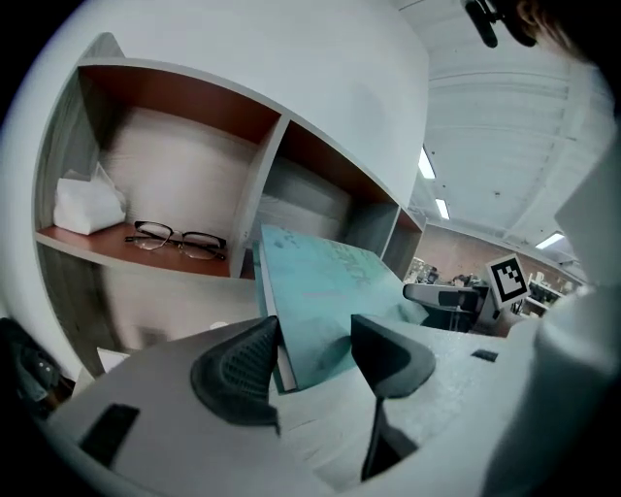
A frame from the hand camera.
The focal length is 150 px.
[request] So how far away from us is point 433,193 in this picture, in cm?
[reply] 283.1 centimeters.
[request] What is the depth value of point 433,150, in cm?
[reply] 163.4 centimeters.
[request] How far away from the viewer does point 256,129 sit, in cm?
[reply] 17.4 centimeters.
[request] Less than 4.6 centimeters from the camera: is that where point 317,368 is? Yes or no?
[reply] No.
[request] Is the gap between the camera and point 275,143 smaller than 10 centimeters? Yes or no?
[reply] No.
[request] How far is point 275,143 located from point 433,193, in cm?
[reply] 416.0 centimeters.
